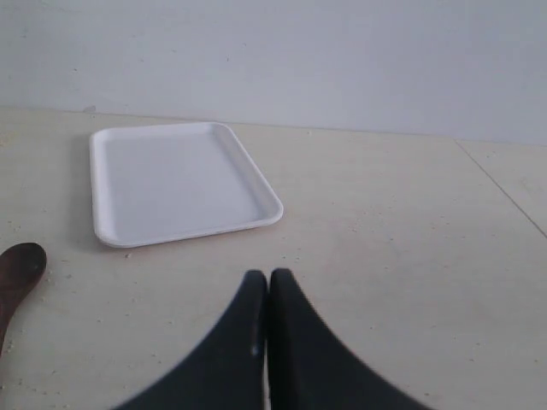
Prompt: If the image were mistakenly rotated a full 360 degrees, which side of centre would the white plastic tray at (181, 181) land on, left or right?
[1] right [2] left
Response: [2]

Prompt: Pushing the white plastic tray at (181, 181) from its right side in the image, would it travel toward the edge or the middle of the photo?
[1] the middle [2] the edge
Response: [2]

